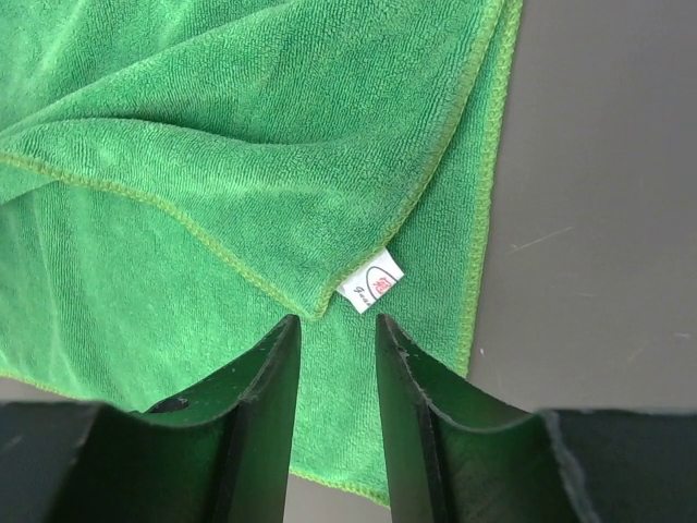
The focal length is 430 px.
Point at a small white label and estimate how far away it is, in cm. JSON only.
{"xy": [364, 288], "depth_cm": 17.6}
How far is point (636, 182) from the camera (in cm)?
14.2
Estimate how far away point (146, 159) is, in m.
0.175
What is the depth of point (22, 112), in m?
0.215
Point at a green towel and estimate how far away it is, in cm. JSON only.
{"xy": [211, 157], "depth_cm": 16.6}
